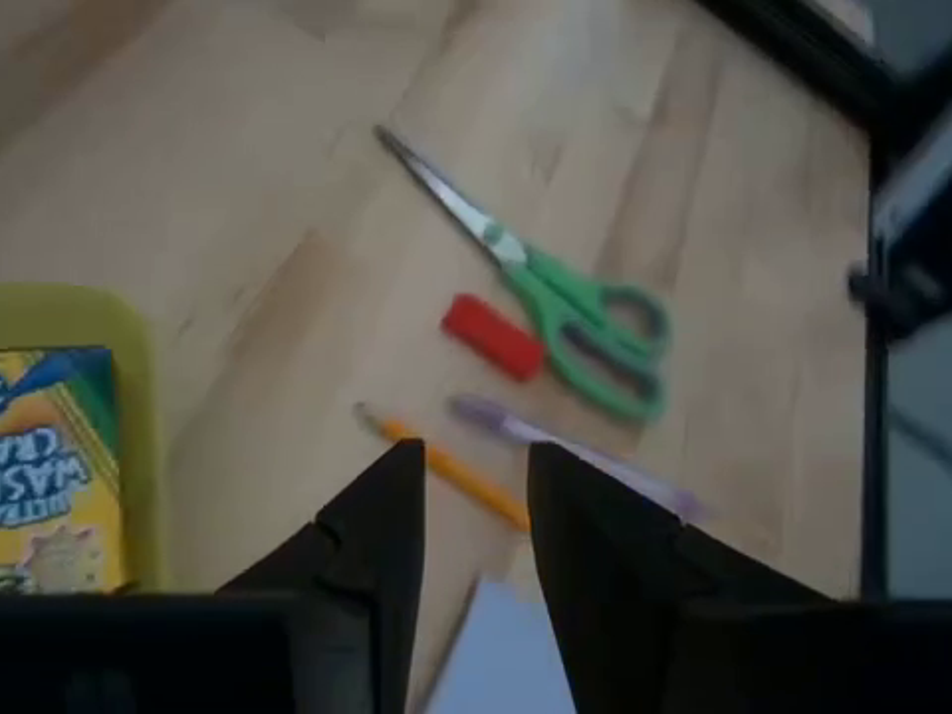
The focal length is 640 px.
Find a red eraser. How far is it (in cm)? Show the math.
Position in the image: (475, 324)
Edges: (451, 306), (537, 367)
Span in pixels = √((537 − 451)² + (367 − 306)²) = 105 px
Actual span ≈ 4.9 cm
Depth = focal length × actual span ÷ span in pixels = 640 × 4.9 ÷ 105 = 29.9 cm
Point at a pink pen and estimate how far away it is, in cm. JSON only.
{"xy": [475, 409], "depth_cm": 28.3}
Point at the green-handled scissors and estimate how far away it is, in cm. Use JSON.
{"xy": [568, 300], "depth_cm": 31.9}
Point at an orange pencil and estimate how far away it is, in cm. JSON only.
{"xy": [480, 488], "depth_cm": 26.6}
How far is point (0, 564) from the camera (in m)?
0.168
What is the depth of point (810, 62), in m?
0.519
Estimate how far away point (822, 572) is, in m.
0.335
